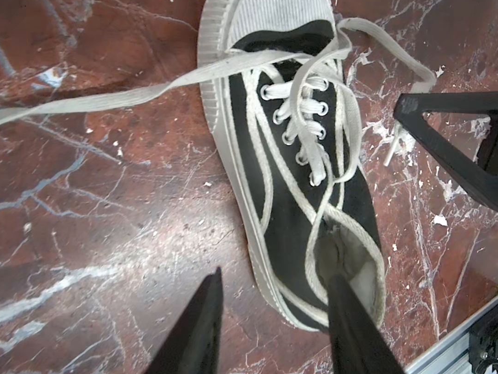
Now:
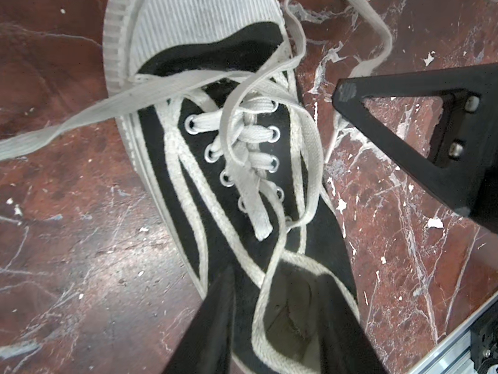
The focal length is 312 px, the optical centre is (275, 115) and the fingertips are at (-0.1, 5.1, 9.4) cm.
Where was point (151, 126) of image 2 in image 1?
[237, 89]
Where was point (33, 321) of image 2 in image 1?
[118, 248]
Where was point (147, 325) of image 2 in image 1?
[201, 269]
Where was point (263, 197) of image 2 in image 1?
[318, 152]
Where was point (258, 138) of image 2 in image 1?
[312, 109]
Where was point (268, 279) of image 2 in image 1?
[318, 218]
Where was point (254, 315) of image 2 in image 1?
[308, 244]
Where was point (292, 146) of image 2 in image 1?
[336, 120]
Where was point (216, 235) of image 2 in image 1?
[279, 181]
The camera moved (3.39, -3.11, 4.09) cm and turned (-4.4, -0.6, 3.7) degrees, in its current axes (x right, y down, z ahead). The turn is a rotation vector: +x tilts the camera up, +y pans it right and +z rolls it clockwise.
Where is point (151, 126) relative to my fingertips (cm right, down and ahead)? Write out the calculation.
In image 1: (237, 89)
Lens distortion: small
Corrected for the turn = (237, 89) rotated by (4.4, 0.6, -3.7) degrees = (238, 67)
Disparity in x = 238 - 151 = 87 px
Pixels from centre = 238 - 275 = -37 px
Depth = (focal length × move right - pixels from centre × move ahead) / disparity = (312 × 3.39 - (-37) × 4.09) / 87 = (1057.68 - (-151.33)) / 87 = 1209.01 / 87 = 13.9 cm
Right of the camera = (x - centre x) × depth / focal length = (151 - 275) × 13.9 / 312 = -5.5 cm
Down from the camera = (y - centre y) × depth / focal length = (126 - 115) × 13.9 / 312 = 0.5 cm
From the fingertips = (right, down, depth) - fingertips = (-5.5, 0.5, 13.9) - (-0.1, 5.1, 9.4) = (-5.4, -4.6, 4.5) cm
Between the fingers? no
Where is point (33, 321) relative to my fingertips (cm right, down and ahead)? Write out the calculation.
In image 1: (118, 248)
Lens distortion: small
Corrected for the turn = (118, 248) rotated by (4.4, 0.6, -3.7) degrees = (135, 229)
Disparity in x = 135 - 33 = 102 px
Pixels from centre = 135 - 275 = -140 px
Depth = (focal length × move right - pixels from centre × move ahead) / disparity = (312 × 3.39 - (-140) × 4.09) / 102 = (1057.68 - (-572.6)) / 102 = 1630.28 / 102 = 16.0 cm
Right of the camera ≈ -12.5 cm
Down from the camera ≈ 9.9 cm
From the fingertips = (right, down, depth) - fingertips = (-12.5, 9.9, 16.0) - (-0.1, 5.1, 9.4) = (-12.4, 4.8, 6.6) cm
Between the fingers? no
